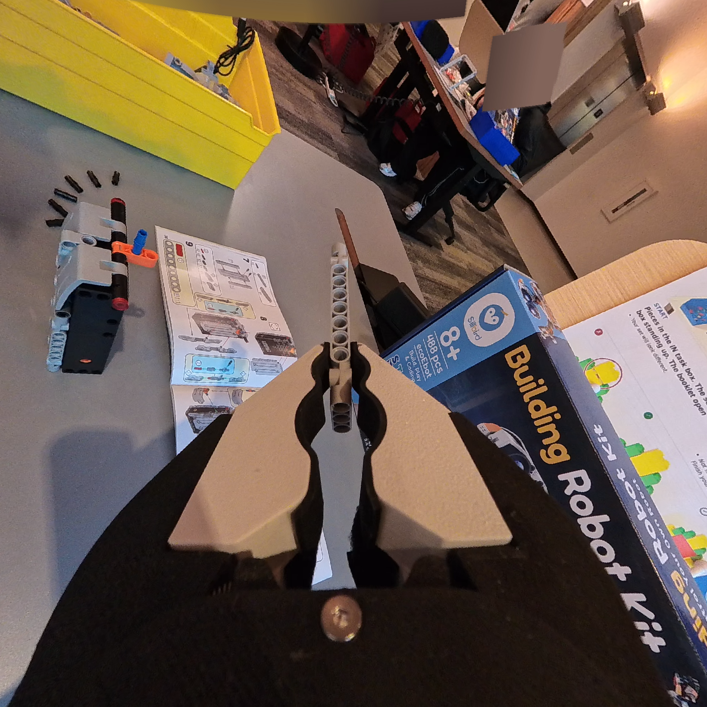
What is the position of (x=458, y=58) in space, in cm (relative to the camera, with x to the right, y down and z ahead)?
(62.3, -172.7, 220.5)

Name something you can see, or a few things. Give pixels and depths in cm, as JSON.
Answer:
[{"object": "grey desk", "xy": [0, 433], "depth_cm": 21.2}, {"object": "open instruction booklet", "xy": [219, 312], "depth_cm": 34.9}, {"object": "grey beam", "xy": [339, 303], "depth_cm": 15.1}, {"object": "yellow bin", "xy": [112, 75], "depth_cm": 33.5}, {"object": "grey-and-black assembly", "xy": [87, 285], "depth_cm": 18.9}]

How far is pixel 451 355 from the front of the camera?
1.059ft

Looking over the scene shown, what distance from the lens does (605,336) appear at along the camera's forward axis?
343mm

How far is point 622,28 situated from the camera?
4.804 m

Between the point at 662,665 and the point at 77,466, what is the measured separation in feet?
1.241

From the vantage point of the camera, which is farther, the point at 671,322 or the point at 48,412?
the point at 671,322

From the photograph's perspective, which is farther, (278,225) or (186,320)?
(278,225)

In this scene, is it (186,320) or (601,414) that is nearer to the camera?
(601,414)

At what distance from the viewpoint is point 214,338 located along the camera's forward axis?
12.67 inches

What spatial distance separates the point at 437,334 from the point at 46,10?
0.411m

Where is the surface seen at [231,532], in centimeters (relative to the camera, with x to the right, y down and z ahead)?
(-2.3, 3.4, 6.3)

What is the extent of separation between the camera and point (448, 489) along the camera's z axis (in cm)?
7.2

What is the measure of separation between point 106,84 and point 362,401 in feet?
1.399

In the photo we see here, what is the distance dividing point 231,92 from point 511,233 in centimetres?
524.0

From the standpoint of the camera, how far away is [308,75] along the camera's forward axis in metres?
2.801

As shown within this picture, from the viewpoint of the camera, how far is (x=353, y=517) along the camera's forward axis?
1.135 ft

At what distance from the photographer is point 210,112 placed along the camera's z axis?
0.382m
